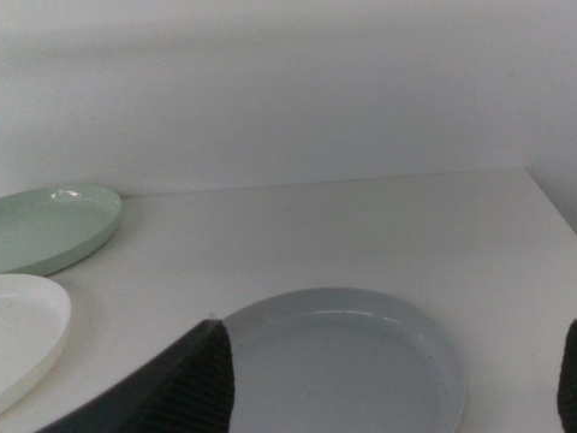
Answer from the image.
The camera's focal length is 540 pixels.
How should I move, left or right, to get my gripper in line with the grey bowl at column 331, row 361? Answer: Left.
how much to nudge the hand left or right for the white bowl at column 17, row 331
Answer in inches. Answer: 11.0 in to the left.
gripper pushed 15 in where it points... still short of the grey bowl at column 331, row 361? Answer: No.
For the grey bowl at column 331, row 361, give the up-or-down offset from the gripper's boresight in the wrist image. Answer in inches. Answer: 6.0 in down.
